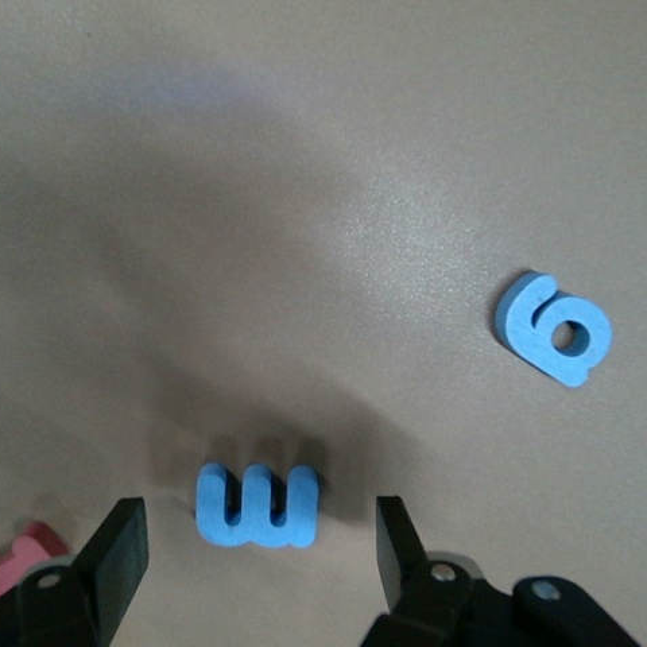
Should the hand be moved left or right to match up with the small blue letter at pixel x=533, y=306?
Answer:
Should be right.
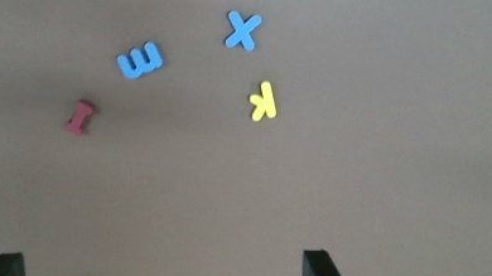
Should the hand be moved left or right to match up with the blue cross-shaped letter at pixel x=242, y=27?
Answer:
Should be right.
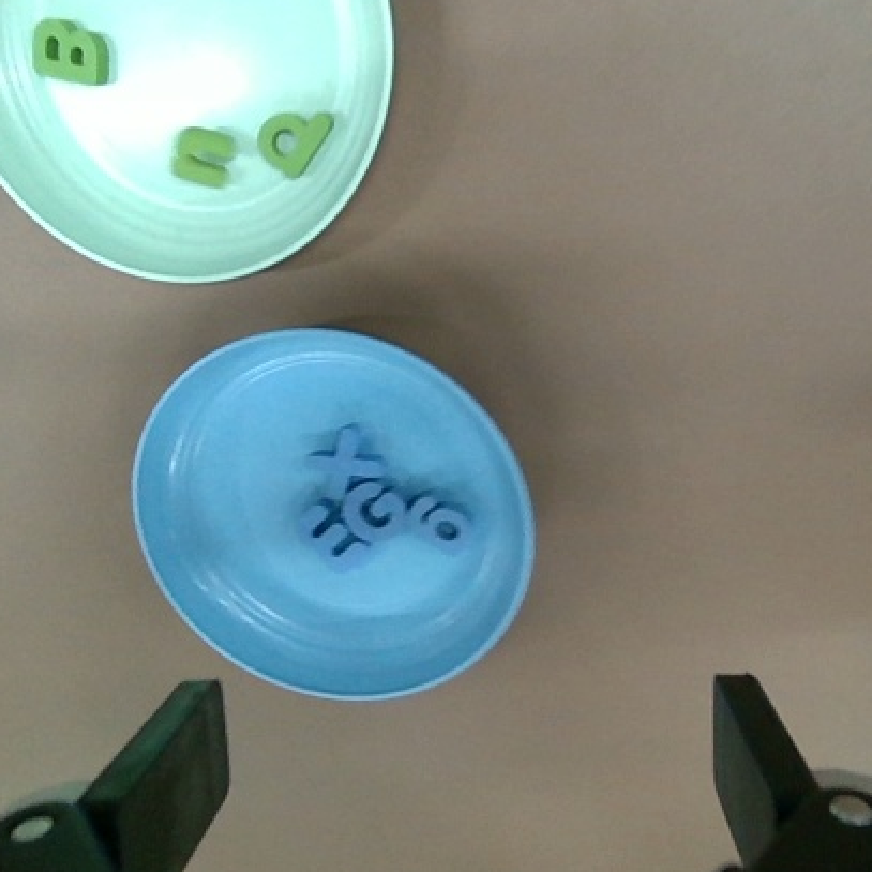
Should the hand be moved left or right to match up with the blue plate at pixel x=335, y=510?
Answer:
Should be left.
